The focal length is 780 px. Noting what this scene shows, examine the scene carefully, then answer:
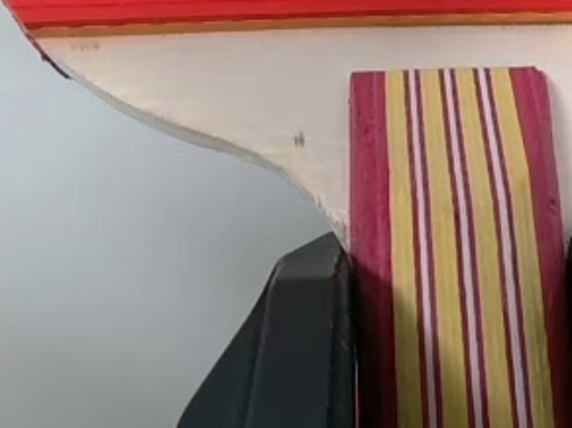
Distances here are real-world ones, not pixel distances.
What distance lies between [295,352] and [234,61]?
0.155 feet

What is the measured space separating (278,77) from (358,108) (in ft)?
0.04

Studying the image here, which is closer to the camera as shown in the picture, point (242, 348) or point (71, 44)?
point (242, 348)

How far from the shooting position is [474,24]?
0.10m

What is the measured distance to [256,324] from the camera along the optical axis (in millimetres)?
74

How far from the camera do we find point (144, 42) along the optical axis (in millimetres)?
103

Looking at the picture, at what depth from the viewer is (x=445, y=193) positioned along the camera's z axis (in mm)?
85

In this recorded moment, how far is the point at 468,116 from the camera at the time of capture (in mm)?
91

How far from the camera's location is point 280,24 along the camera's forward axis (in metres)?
0.10

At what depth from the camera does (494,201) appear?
84 mm

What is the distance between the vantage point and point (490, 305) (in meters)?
0.08

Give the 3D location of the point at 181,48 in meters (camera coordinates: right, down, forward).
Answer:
(-0.013, -0.022, 0.103)

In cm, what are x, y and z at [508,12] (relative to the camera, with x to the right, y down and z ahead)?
(2.9, -2.7, 10.0)

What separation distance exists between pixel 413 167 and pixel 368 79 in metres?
0.01

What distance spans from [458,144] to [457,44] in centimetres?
1.8

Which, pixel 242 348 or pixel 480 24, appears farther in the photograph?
pixel 480 24

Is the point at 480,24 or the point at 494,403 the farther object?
the point at 480,24

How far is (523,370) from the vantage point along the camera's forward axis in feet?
0.25

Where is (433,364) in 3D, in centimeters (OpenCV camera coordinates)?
(1.5, 1.5, 7.7)
